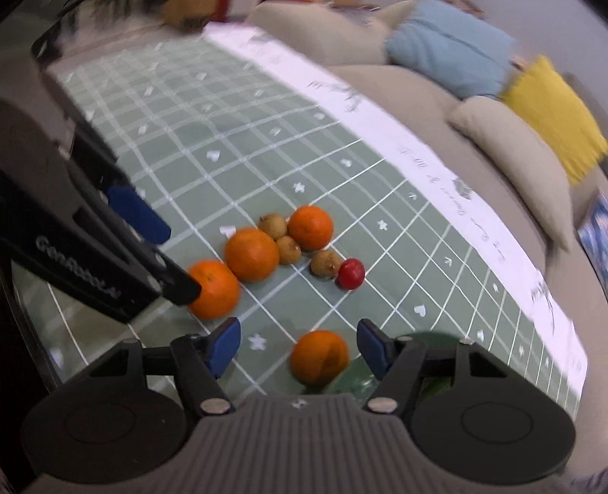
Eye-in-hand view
- In the actual world, pixel (339, 26) is how far from pixel (239, 252)?
- 31.4 inches
- Tell me the distance from the camera to pixel (383, 313).
- 10.6 inches
- Is pixel (95, 92) or is pixel (339, 26) the farther one from the camera?
- Pixel (339, 26)
- how far pixel (100, 274) from pixel (423, 266)
- 12.7 inches
- Which is farther out, pixel (239, 252) or pixel (363, 262)?
- Pixel (363, 262)
- am i right that pixel (423, 266) is further from camera than pixel (100, 274)
Write 1 for yes and 0 for no.
- 1
- What is the Euclidean distance between pixel (95, 92) and pixel (363, 262)?
- 18.6 inches
